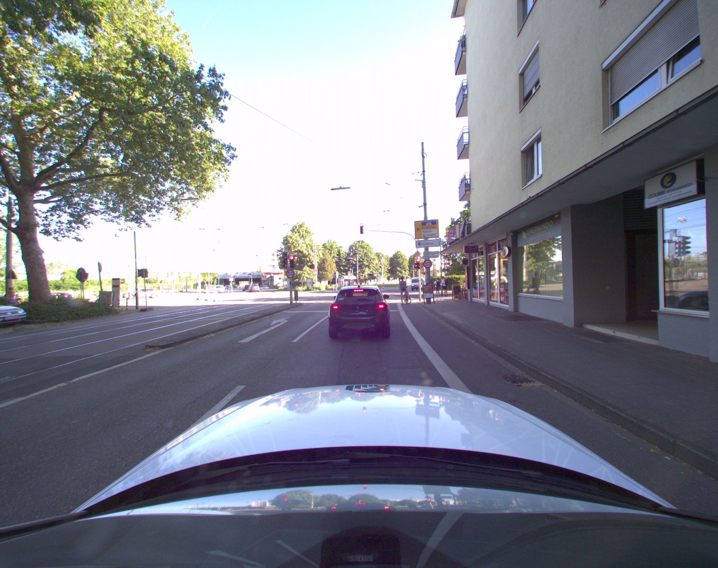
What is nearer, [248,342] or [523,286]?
[248,342]

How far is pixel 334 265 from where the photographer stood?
64.9m

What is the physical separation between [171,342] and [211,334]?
1.56m

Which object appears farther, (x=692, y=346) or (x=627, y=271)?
(x=627, y=271)

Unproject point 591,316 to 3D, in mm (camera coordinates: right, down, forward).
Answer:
(5929, 871, 6991)

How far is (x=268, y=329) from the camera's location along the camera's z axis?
29.4ft

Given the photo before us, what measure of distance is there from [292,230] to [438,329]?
189 ft

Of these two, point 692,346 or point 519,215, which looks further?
point 519,215

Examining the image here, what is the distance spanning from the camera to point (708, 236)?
401cm

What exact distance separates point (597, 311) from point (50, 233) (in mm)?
28742

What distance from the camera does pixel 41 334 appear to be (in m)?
9.13

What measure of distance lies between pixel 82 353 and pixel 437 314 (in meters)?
11.0

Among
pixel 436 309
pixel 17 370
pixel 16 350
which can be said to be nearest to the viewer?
pixel 17 370

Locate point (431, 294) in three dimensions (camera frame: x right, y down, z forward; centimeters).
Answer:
(728, 132, 2881)

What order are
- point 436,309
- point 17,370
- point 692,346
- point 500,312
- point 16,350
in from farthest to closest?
point 436,309 → point 500,312 → point 16,350 → point 17,370 → point 692,346

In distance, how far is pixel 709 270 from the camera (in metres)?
4.02

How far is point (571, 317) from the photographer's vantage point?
23.4 feet

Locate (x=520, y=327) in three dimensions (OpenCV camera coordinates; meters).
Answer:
(4.23, 1.21, 7.25)

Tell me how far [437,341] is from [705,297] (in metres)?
4.48

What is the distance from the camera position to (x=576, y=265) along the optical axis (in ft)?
23.1

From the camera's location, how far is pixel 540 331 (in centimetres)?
670

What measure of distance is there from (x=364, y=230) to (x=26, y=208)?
63.4 ft

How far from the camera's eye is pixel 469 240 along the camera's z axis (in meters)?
13.1
